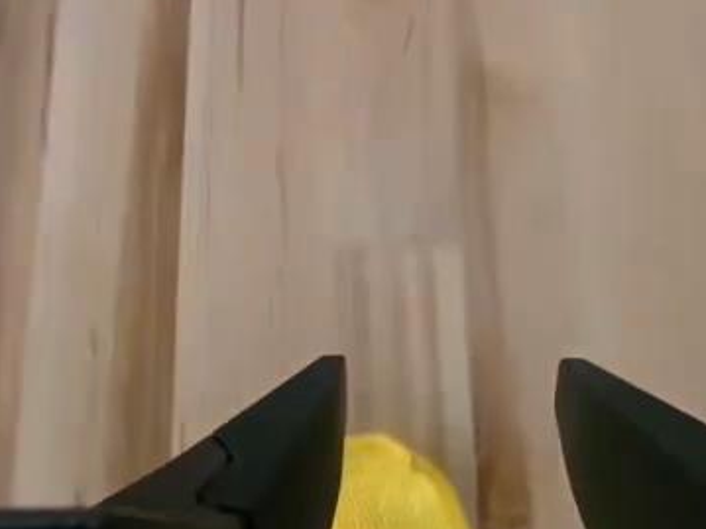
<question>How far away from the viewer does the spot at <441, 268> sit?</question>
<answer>About 7.7 inches.</answer>
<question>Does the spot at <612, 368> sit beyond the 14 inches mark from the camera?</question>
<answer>no</answer>
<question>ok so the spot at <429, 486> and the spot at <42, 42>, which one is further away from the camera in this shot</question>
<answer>The spot at <42, 42>, by depth.</answer>
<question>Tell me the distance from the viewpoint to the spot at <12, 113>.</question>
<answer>About 8.4 inches.</answer>
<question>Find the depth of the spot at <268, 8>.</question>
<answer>Maybe 8.6 inches.</answer>
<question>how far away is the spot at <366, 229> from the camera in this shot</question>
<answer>The spot at <366, 229> sits about 7.9 inches away.</answer>
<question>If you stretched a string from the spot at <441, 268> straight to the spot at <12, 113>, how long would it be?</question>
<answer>About 5.7 inches apart.</answer>
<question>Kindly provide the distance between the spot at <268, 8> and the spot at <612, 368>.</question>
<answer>roughly 6.4 inches</answer>
